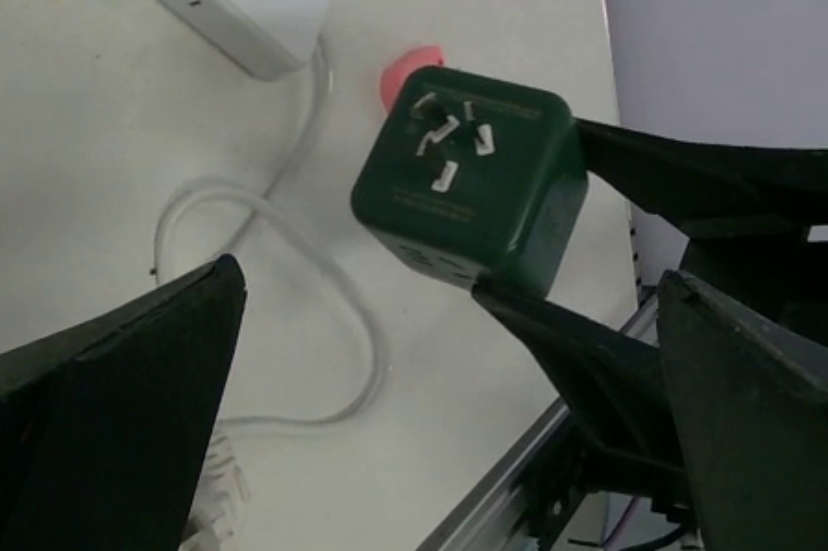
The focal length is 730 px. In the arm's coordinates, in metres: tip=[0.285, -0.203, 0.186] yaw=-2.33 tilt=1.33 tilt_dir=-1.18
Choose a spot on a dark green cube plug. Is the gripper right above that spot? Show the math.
Dark green cube plug: at (472, 182)
Where the gripper would land: (7, 298)
Error right in the image ≈ 0.049 m
Error up in the image ≈ 0.033 m
Image right, in the arm's axes = (cos(yaw), sin(yaw)) = (cos(-2.33), sin(-2.33)) = (-0.688, -0.725)
Image up, in the arm's axes = (-sin(yaw), cos(yaw)) = (0.725, -0.688)
Move = error right × image right + error up × image up = 0.049 × (-0.688, -0.725) + 0.033 × (0.725, -0.688) = (-0.010, -0.058) m
Goal = tip + move = (0.285, -0.203) + (-0.010, -0.058) = (0.275, -0.261) m
Distance to move = √((-0.010)² + (-0.058)²) = 0.059 m
Lined up (within 0.02 m)? 0.059 ≥ 0.02, so no
